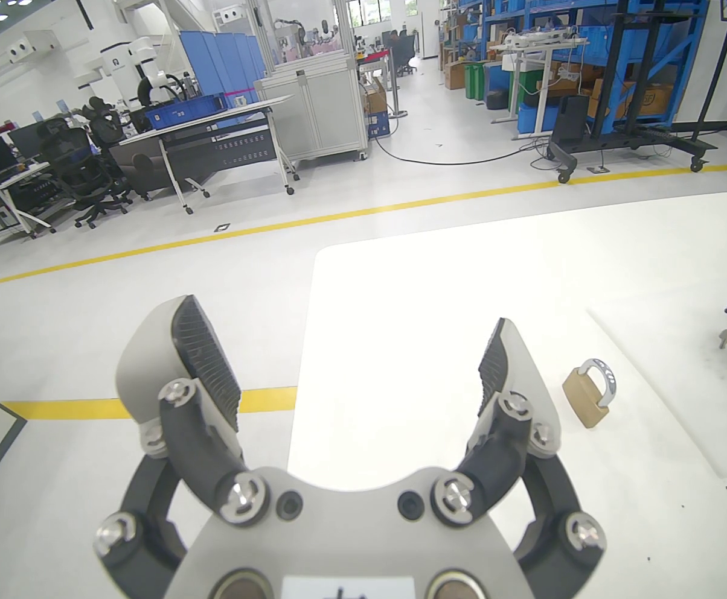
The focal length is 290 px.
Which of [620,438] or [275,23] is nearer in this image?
[620,438]

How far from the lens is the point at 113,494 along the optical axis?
100.7cm

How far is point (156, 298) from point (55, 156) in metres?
2.935

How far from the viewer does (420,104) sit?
495.9cm

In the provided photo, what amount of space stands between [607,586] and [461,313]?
272mm

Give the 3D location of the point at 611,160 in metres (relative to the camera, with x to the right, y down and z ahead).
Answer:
(2.035, -1.139, 2.290)

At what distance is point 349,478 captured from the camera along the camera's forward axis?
0.254m

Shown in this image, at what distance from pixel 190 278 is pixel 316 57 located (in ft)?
8.111

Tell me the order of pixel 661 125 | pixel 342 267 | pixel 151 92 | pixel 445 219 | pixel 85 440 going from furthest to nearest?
1. pixel 151 92
2. pixel 661 125
3. pixel 445 219
4. pixel 85 440
5. pixel 342 267

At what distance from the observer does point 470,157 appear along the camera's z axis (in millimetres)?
2845

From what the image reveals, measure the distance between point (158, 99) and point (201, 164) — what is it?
1.126 metres

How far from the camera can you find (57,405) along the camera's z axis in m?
1.367

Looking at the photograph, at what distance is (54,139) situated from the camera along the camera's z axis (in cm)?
298.2

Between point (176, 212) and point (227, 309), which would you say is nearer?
point (227, 309)

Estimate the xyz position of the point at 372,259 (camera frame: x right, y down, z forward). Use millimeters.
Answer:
(15, -65, 476)

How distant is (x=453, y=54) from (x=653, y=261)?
25.153 ft

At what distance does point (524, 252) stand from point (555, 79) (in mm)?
3808

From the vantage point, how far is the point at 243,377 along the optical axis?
1334 mm

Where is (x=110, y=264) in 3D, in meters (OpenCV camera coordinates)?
(-2.241, -0.313, 2.423)

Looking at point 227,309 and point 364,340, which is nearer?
point 364,340

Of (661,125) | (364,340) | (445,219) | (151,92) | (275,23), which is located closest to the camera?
(364,340)

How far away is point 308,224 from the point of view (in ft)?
7.631

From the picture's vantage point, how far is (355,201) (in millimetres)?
2495
